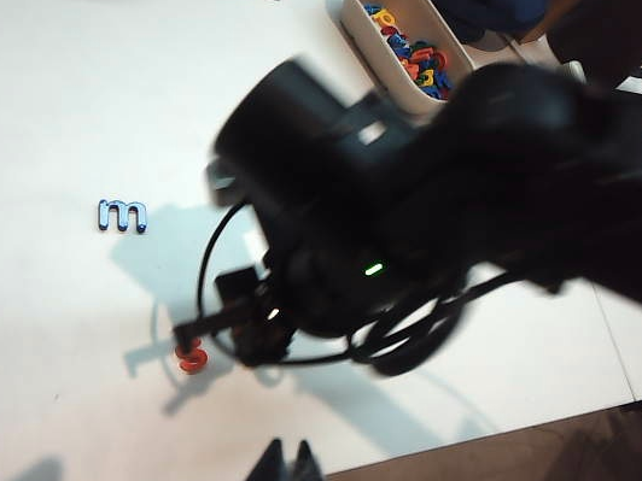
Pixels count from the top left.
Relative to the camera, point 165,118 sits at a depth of 48 cm.
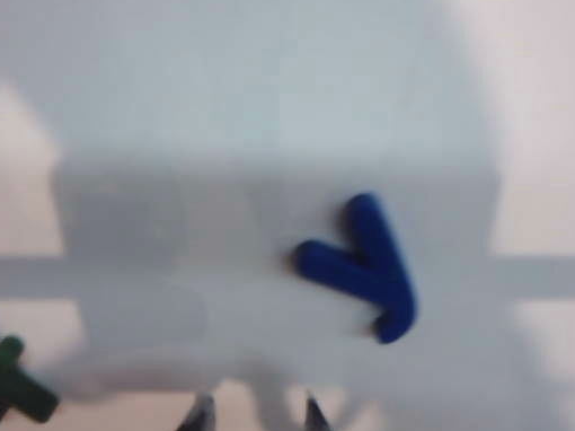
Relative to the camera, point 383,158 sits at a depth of 11 cm.
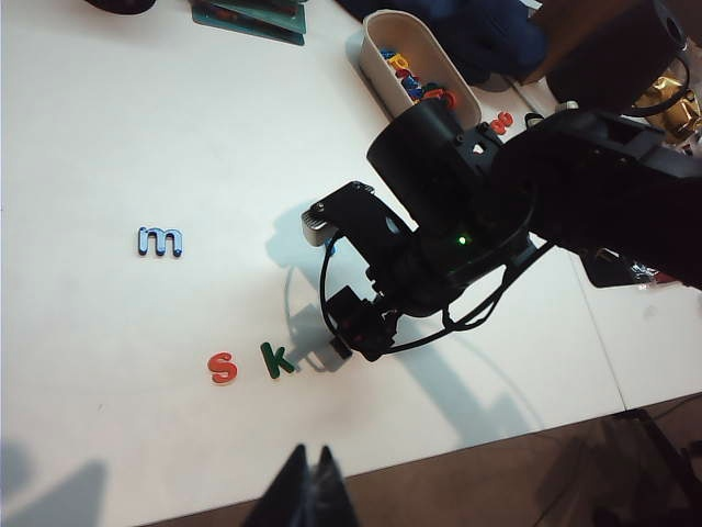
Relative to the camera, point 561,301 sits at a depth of 64 cm.
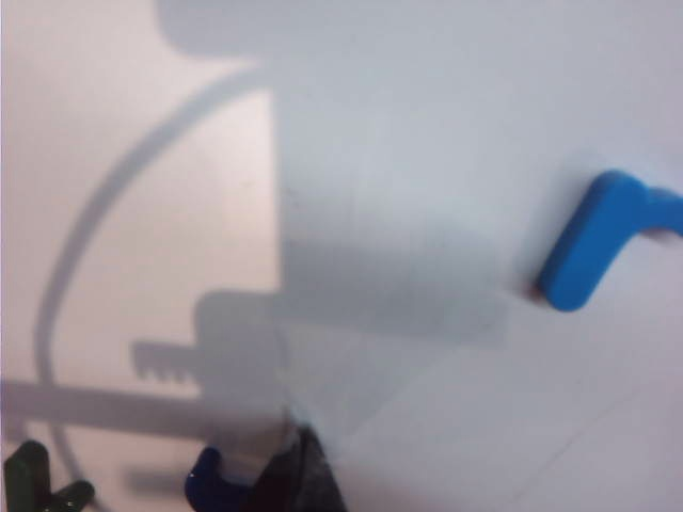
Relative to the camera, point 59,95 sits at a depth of 8 cm.
